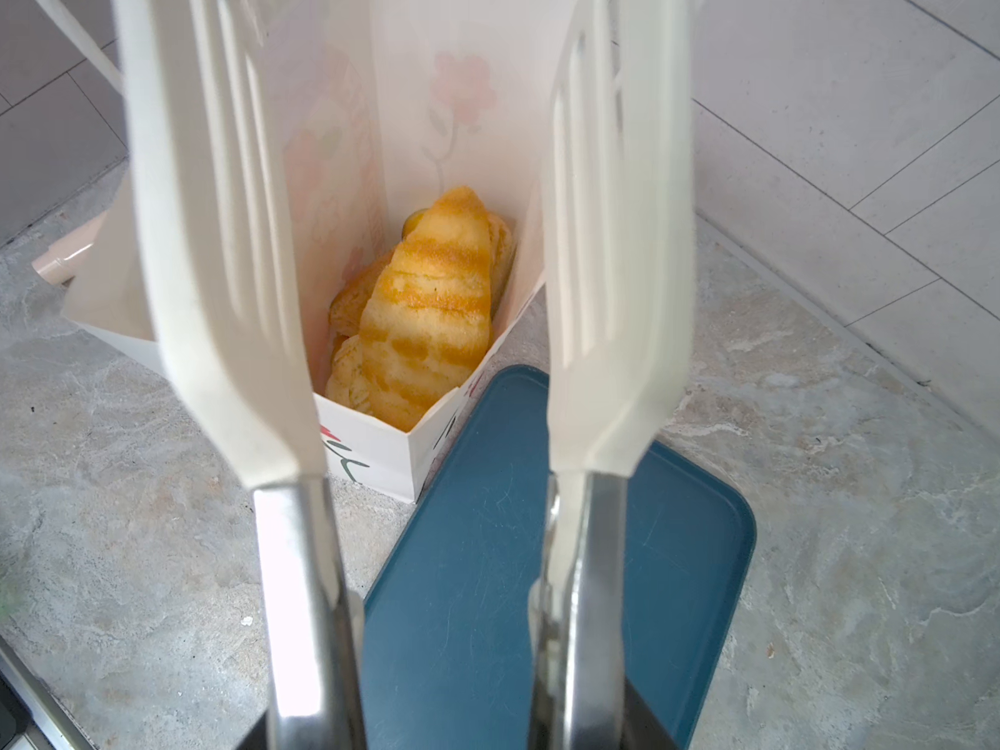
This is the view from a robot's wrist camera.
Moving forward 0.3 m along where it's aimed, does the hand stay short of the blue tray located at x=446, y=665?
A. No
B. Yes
A.
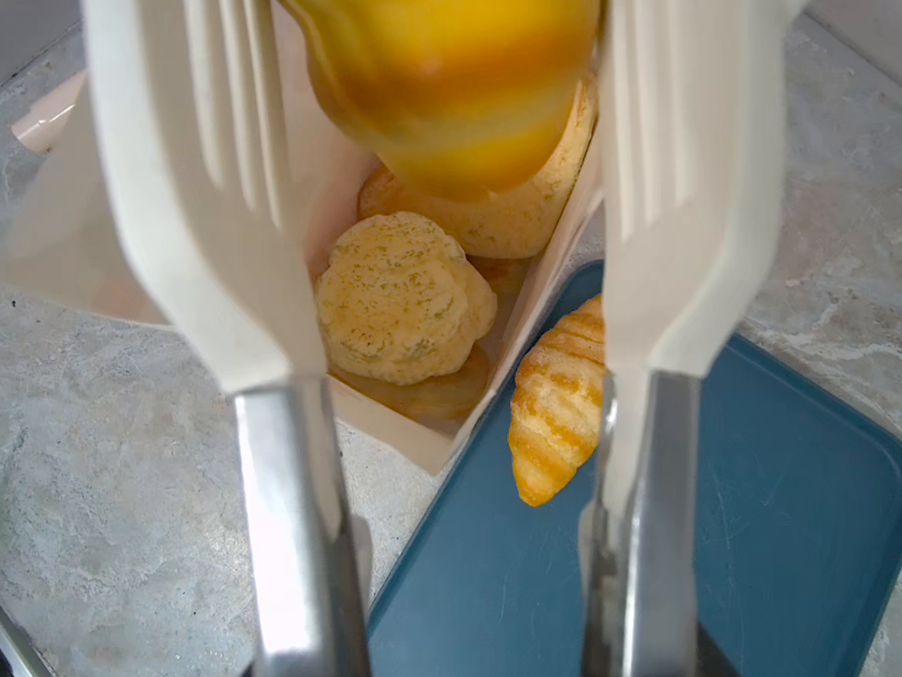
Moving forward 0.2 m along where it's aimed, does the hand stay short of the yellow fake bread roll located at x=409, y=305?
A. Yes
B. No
B.
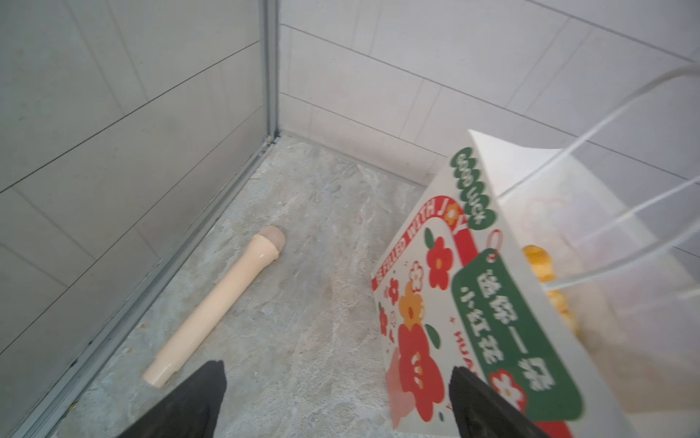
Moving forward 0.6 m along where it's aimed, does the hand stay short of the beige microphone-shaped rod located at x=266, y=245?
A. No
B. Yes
A.
